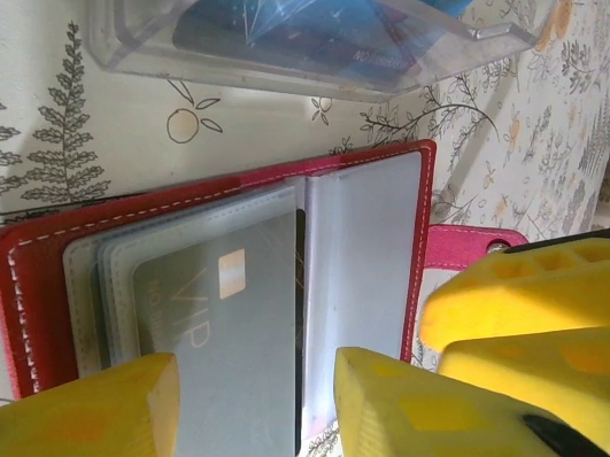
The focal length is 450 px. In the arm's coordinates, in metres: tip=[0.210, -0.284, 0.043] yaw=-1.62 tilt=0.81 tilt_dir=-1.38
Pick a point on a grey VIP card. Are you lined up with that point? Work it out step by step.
Grey VIP card: at (215, 300)
Where the gripper would land if lowered vertically: (204, 340)
Gap right in the picture ≈ 0.005 m
Gap up in the picture ≈ 0.009 m
Picture right, in the arm's axes = (cos(yaw), sin(yaw)) = (cos(-1.62), sin(-1.62)) = (-0.049, -0.999)
Picture up, in the arm's axes = (-sin(yaw), cos(yaw)) = (0.999, -0.049)
Move = gap right * picture right + gap up * picture up = 0.005 * (-0.049, -0.999) + 0.009 * (0.999, -0.049) = (0.009, -0.005) m
Target = tip + move = (0.210, -0.284) + (0.009, -0.005) = (0.219, -0.289) m
Length of the move = sqrt(0.009^2 + (-0.005)^2) = 0.010 m
Lined up (within 0.02 m)? 0.010 < 0.02, so yes
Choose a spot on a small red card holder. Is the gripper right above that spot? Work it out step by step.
Small red card holder: at (26, 250)
Where the gripper would land if lowered vertically: (204, 340)
Gap right in the picture ≈ -0.034 m
Gap up in the picture ≈ 0.031 m
Picture right, in the arm's axes = (cos(yaw), sin(yaw)) = (cos(-1.62), sin(-1.62)) = (-0.049, -0.999)
Picture up, in the arm's axes = (-sin(yaw), cos(yaw)) = (0.999, -0.049)
Move = gap right * picture right + gap up * picture up = -0.034 * (-0.049, -0.999) + 0.031 * (0.999, -0.049) = (0.033, 0.032) m
Target = tip + move = (0.210, -0.284) + (0.033, 0.032) = (0.243, -0.252) m
Length of the move = sqrt(0.033^2 + 0.032^2) = 0.046 m
Lined up (within 0.02 m)? 0.046 >= 0.02, so no
